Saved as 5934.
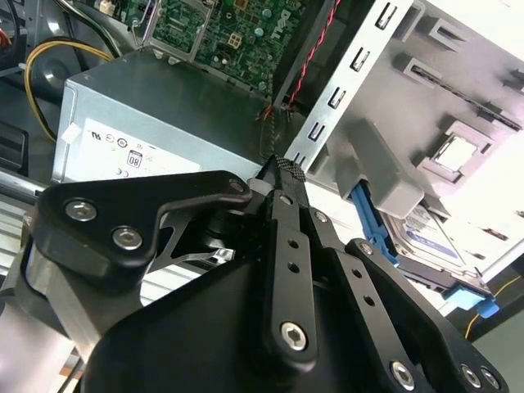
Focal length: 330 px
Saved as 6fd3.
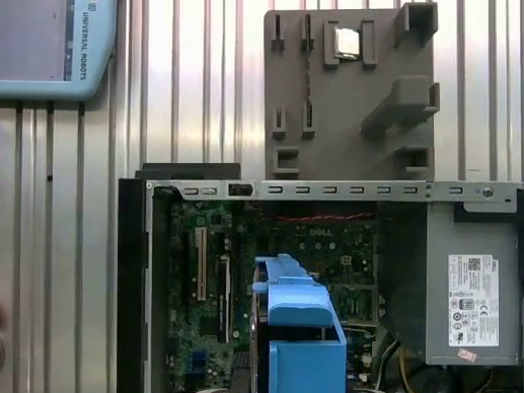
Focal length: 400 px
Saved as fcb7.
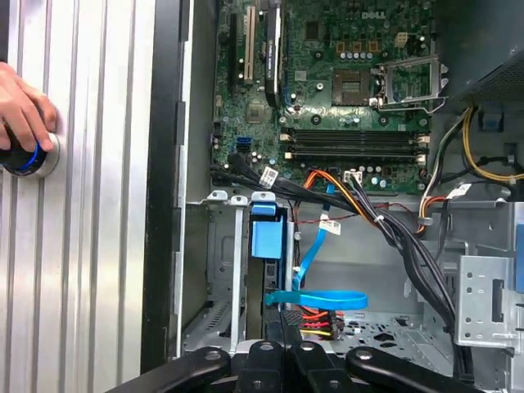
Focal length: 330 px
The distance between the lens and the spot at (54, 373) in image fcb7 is 42 cm.
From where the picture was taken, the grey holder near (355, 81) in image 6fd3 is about 50 cm away.
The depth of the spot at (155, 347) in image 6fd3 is 36 cm.
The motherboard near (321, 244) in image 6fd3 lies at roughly 47 cm from the camera.
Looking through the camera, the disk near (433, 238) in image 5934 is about 31 cm away.
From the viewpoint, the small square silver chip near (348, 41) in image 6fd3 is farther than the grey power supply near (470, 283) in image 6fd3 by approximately 16 cm.
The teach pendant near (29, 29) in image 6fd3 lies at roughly 49 cm from the camera.
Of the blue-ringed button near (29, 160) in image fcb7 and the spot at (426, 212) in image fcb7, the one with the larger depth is the blue-ringed button near (29, 160) in image fcb7.
